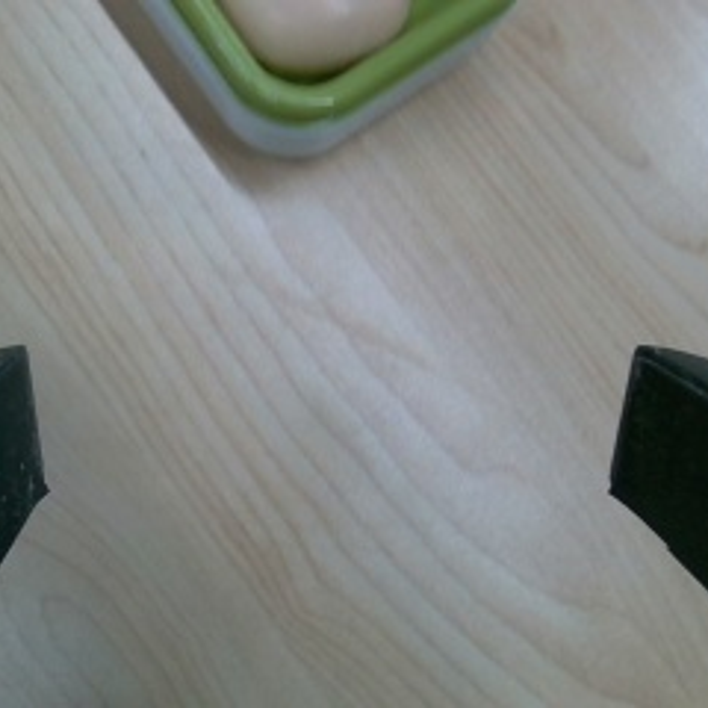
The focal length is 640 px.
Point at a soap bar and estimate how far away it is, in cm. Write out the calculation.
Location: (308, 36)
Edge pixels: (243, 38), (393, 38)
Apparent size = 393 - 243 = 150 px
Physical size: about 4.0 cm
Depth = focal length * physical size / apparent size = 640 * 4.0 / 150 = 17.1 cm
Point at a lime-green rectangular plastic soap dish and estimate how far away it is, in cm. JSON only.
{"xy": [290, 116], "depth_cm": 15.8}
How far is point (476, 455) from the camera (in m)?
0.190
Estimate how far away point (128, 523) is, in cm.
17.8
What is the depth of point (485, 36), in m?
0.184
